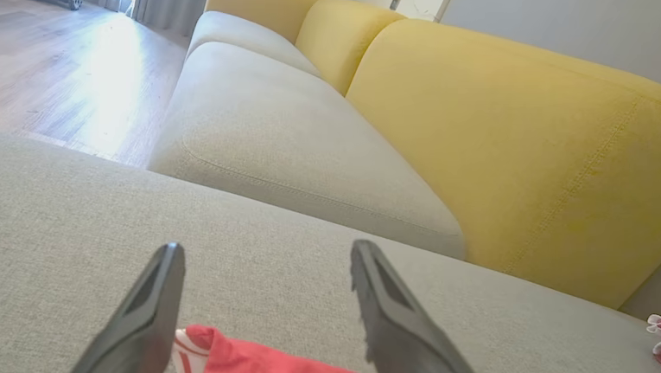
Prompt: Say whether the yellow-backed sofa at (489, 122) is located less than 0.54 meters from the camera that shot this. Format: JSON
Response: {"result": false}

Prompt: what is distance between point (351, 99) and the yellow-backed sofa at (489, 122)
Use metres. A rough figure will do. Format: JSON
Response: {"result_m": 0.80}

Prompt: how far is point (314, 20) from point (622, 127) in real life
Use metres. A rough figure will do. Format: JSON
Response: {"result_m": 2.05}

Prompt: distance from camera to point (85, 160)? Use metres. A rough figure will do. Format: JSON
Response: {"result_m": 0.41}

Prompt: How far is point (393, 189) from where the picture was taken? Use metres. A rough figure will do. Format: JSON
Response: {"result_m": 0.77}

